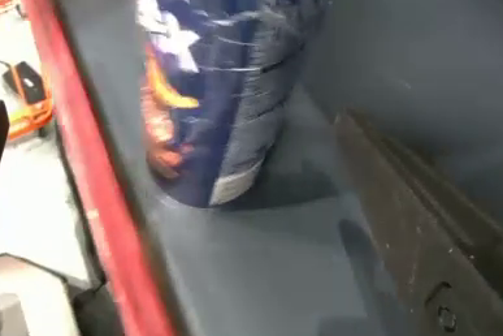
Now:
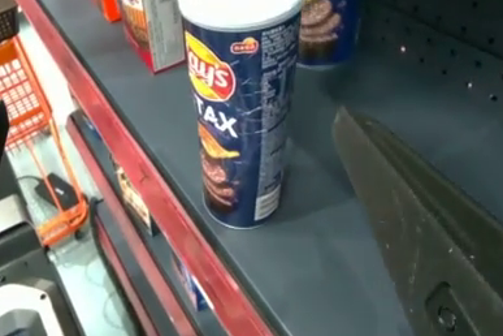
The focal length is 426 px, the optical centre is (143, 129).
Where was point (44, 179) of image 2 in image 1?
[12, 67]
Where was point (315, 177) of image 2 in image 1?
[318, 147]
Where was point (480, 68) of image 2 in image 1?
out of view
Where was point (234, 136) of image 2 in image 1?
[192, 69]
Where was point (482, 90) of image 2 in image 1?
out of view
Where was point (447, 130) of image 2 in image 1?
out of view
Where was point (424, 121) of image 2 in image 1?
[500, 89]
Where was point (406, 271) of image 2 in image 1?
on the gripper
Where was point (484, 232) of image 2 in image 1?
on the gripper
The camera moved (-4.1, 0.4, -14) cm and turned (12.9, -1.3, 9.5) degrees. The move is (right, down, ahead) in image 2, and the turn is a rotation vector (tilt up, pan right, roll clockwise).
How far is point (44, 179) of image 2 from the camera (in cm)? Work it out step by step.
In image 1: (12, 67)
Lens distortion: small
Without the rotation = (12, 67) rotated by (-12.9, 1.3, -9.5) degrees = (22, 185)
Shift in x = 22 − 44 = -22 px
Pixels from centre = 22 − 143 = -121 px
Depth = (focal length × move right − pixels from centre × move ahead) ÷ shift = (426 × (-4.1) − (-121) × (-14)) ÷ (-22) = (-1746.6 − 1694) ÷ (-22) = -3440.6 ÷ (-22) = 156.4 cm
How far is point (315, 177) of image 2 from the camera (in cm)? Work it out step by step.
In image 1: (318, 147)
Lens distortion: small
Without the rotation = (318, 147) rotated by (-12.9, 1.3, -9.5) degrees = (343, 214)
Shift in y = 214 − 177 = 37 px
Pixels from centre = 214 − 129 = 85 px
Depth = (focal length × move down − pixels from centre × move ahead) ÷ shift = (426 × 0.4 − 85 × (-14)) ÷ 37 = (170.4 − (-1190)) ÷ 37 = 1360.4 ÷ 37 = 36.8 cm
